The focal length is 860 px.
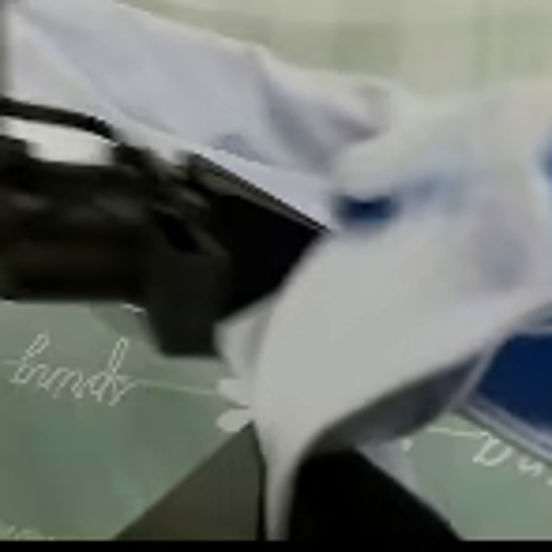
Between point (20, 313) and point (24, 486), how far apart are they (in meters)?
0.116

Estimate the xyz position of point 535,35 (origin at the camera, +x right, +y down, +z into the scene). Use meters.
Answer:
(0.130, -0.121, 0.431)

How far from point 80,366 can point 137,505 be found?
0.096m

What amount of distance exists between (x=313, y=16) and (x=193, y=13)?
0.269 feet

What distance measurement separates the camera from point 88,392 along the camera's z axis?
21.84 inches

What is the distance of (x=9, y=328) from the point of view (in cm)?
59.0

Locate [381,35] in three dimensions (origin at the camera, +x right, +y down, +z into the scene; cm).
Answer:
(5.7, -13.1, 46.9)

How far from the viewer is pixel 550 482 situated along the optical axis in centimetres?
41.8

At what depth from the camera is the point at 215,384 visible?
51.0 centimetres

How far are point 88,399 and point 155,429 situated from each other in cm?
5.6

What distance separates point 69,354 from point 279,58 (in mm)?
235

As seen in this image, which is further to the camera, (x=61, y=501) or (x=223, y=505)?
(x=61, y=501)

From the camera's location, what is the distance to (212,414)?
1.674 feet

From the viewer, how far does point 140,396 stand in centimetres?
53.5

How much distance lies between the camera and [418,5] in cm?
46.0

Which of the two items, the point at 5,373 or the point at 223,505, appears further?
the point at 5,373

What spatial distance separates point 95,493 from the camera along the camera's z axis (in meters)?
0.548

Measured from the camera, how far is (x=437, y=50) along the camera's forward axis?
45.4 centimetres

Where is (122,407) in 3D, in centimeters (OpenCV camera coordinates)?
(-9.7, 8.3, 54.1)

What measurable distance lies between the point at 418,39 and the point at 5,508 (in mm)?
403
